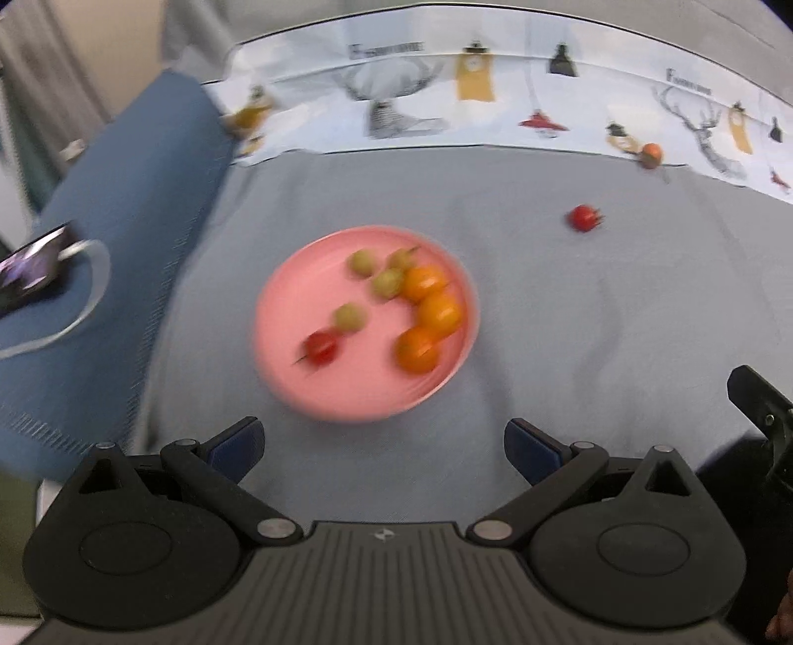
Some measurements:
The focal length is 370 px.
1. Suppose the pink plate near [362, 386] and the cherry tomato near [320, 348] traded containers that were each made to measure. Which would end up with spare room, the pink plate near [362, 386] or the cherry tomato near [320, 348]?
the cherry tomato
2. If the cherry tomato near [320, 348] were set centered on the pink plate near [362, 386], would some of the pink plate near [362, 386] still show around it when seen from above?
yes
